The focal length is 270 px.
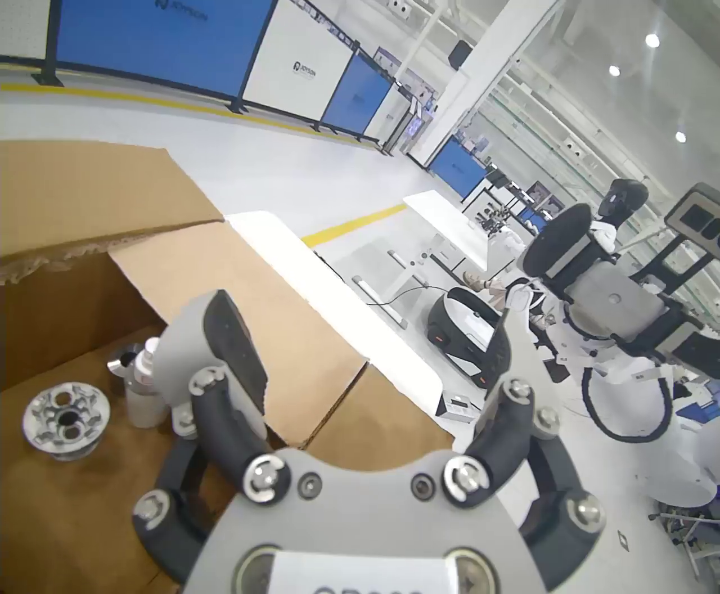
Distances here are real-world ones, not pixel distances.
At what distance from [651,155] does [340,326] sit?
8.396m

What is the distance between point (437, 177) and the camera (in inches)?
274.27

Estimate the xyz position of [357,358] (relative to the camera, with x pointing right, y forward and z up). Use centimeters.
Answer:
(-1.0, 28.7, -6.5)

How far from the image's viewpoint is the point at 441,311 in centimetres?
184.6

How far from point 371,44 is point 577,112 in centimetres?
471.9

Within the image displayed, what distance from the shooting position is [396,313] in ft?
6.141

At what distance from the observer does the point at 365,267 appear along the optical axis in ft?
6.941

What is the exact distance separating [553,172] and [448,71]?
11.200ft

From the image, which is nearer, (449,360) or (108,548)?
(108,548)

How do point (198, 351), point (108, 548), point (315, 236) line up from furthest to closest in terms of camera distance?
1. point (315, 236)
2. point (108, 548)
3. point (198, 351)

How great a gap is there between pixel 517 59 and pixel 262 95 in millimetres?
5919

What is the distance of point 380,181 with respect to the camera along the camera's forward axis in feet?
12.937

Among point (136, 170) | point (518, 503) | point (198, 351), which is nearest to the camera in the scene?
point (198, 351)

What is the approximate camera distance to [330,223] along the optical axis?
7.472 feet

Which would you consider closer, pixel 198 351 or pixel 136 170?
pixel 198 351

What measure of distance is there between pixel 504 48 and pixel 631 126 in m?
3.217

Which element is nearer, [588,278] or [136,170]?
[588,278]

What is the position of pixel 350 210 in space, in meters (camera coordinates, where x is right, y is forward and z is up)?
(-0.170, 2.683, 0.865)

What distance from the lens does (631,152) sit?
538.2 cm

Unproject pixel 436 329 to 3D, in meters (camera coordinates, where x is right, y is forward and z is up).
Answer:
(0.481, 1.860, -0.228)

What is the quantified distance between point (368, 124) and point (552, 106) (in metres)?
4.419

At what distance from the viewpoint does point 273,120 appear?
3061mm

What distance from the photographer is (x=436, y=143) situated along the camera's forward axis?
644.5cm
